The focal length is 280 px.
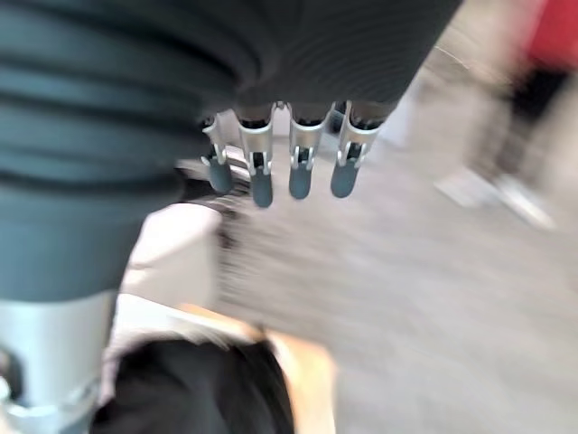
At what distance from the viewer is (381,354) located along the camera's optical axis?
1032mm

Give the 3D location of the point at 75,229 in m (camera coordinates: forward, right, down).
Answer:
(0.077, -0.054, 0.000)

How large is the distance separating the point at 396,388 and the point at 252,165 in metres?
1.050

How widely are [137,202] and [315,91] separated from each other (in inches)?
2.32

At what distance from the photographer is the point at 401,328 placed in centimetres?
111.2

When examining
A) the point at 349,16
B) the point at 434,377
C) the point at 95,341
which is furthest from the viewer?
the point at 434,377

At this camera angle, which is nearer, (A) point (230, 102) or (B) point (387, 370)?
(A) point (230, 102)

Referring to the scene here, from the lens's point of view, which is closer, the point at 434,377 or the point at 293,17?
the point at 293,17

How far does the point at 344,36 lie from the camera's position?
0.066 metres

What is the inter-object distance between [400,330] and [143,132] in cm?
123.1

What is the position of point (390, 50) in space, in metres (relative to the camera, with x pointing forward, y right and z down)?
(0.071, 0.029, -0.045)

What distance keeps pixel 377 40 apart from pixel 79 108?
6.9 cm

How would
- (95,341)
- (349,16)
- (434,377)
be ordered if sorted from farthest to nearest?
(434,377) > (95,341) > (349,16)

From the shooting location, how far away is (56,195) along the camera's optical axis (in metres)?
0.067

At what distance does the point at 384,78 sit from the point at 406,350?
117.6 cm

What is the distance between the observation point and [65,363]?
0.106 m

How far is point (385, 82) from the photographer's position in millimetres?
82

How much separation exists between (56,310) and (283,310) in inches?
42.61

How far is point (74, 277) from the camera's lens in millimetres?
88

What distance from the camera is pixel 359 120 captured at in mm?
131

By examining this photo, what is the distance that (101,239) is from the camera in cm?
8.4

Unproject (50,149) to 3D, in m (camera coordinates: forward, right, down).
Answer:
(0.062, -0.049, -0.017)

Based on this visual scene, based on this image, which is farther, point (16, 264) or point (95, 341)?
point (95, 341)
